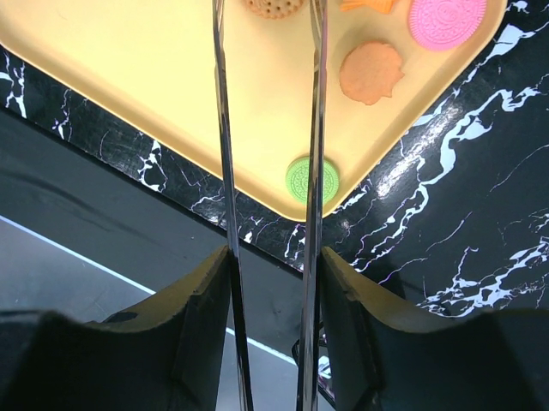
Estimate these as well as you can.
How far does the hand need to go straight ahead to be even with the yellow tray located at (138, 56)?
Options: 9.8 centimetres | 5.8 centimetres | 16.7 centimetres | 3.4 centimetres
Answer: 16.7 centimetres
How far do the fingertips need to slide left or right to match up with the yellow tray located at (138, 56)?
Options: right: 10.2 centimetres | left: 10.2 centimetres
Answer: left: 10.2 centimetres
